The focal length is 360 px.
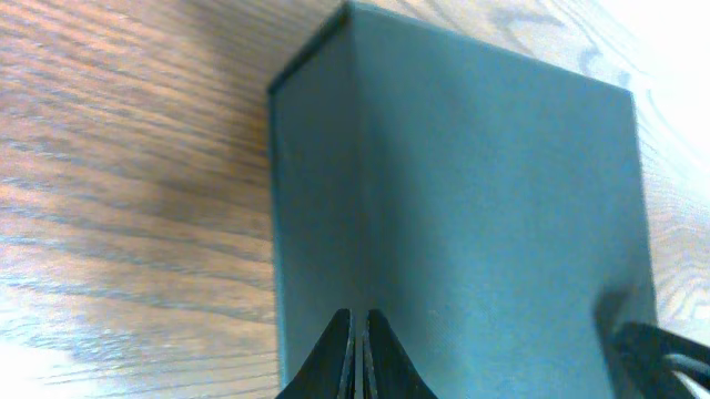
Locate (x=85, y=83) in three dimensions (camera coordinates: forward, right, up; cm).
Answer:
(13.9, -10.6, 4.6)

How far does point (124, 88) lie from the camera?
0.147 metres

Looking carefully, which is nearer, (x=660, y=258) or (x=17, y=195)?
(x=17, y=195)

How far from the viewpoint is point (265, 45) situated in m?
0.182

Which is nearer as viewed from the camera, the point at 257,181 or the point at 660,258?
the point at 257,181

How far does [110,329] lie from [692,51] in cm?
72.7

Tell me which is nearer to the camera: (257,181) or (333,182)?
(333,182)

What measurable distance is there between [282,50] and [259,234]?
0.315ft

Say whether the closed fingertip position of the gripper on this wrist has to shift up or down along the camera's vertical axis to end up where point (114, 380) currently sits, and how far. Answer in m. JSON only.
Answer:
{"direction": "down", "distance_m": 0.035}

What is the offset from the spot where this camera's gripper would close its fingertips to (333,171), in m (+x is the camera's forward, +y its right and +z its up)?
(0.040, -0.008, 0.045)

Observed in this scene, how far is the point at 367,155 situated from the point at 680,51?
625 mm

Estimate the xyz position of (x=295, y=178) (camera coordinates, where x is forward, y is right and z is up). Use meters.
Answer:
(0.159, -0.027, 0.009)

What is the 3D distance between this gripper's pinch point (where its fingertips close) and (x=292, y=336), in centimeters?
7.9

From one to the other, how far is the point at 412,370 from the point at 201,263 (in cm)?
12.1

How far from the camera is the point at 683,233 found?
1.622 feet

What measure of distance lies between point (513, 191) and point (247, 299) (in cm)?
12.7

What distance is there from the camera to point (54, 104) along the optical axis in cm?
13.4

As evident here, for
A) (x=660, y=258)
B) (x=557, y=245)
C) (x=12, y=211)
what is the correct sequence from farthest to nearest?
(x=660, y=258) > (x=557, y=245) > (x=12, y=211)

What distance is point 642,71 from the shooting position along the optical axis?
1.520 feet

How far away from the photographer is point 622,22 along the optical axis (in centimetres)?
44.0

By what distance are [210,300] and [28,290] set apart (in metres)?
0.061

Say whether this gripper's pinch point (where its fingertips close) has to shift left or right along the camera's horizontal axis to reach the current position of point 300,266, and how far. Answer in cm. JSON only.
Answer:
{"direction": "left", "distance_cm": 2.4}

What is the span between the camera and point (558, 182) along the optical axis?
0.542 ft

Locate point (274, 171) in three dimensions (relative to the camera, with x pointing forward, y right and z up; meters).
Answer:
(0.174, -0.040, 0.014)

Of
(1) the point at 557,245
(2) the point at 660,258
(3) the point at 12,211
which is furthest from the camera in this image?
(2) the point at 660,258

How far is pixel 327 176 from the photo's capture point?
0.456 feet

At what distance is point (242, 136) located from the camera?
17.1cm
